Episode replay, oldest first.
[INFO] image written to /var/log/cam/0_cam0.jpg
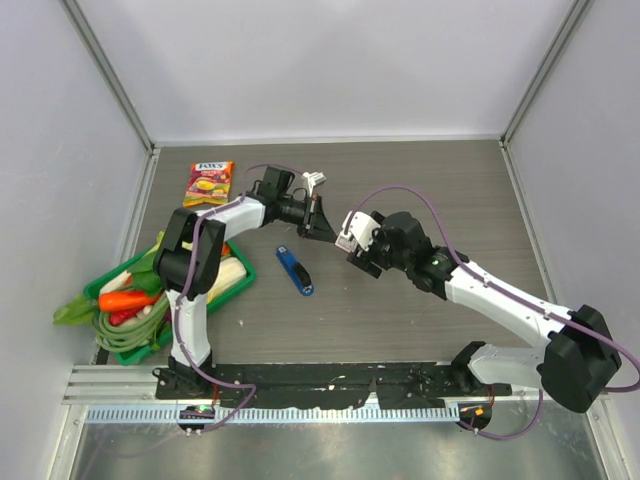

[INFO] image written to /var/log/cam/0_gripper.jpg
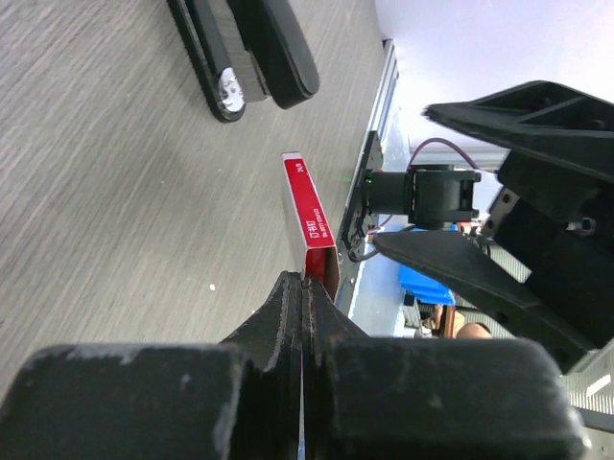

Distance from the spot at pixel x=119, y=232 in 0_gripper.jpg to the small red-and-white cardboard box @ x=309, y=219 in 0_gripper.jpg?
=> about 11.0 cm
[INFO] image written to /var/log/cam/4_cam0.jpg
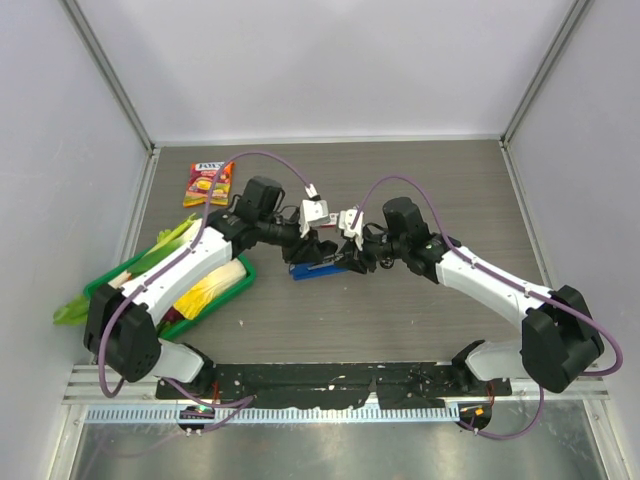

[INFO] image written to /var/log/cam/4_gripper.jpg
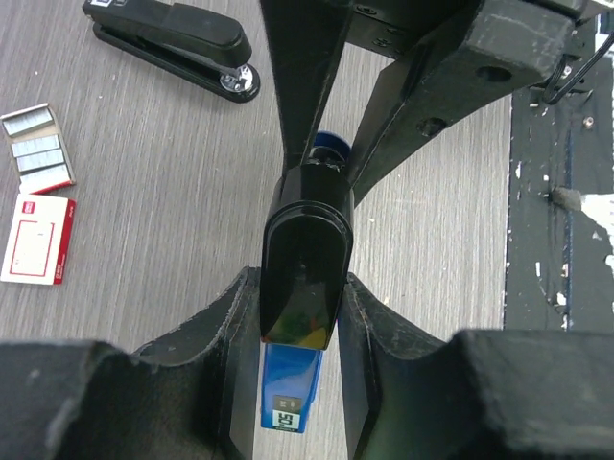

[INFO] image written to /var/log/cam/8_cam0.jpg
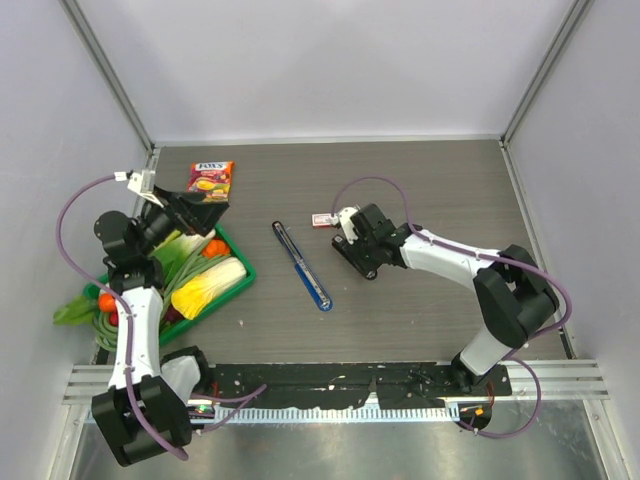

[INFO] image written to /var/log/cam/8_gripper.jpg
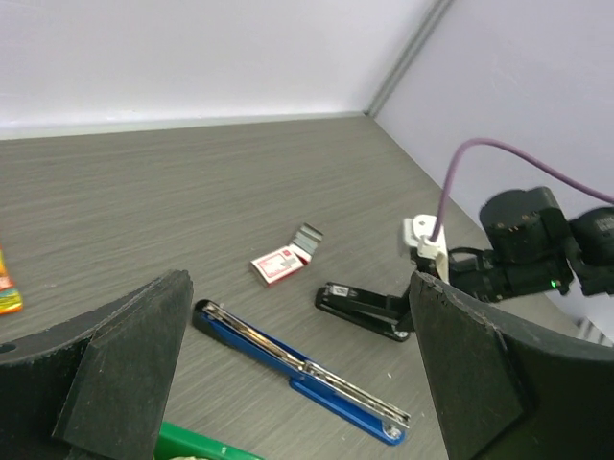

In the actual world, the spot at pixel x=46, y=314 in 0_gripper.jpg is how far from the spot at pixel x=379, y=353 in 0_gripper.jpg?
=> about 17.7 cm
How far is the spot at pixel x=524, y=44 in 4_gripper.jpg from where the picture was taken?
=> about 8.0 cm
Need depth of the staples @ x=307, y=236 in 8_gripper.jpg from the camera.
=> about 60.0 cm
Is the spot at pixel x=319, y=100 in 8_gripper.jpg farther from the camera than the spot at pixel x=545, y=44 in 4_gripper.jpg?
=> yes
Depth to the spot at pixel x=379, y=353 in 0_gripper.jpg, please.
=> about 3.3 cm
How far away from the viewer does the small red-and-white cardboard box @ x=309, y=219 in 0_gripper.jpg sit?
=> about 14.1 cm
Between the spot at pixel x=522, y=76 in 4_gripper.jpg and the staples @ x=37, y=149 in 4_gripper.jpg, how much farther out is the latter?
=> about 22.0 cm
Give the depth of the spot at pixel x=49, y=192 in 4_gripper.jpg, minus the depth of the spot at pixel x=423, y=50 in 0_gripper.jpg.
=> -38.0 cm
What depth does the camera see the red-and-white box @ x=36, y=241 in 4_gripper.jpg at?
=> about 28.9 cm
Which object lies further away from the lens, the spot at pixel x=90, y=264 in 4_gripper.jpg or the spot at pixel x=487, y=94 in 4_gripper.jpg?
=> the spot at pixel x=90, y=264 in 4_gripper.jpg
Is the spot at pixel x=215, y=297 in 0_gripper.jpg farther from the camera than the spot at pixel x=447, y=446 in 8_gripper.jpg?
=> yes
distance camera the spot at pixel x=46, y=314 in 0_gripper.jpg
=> about 16.2 cm
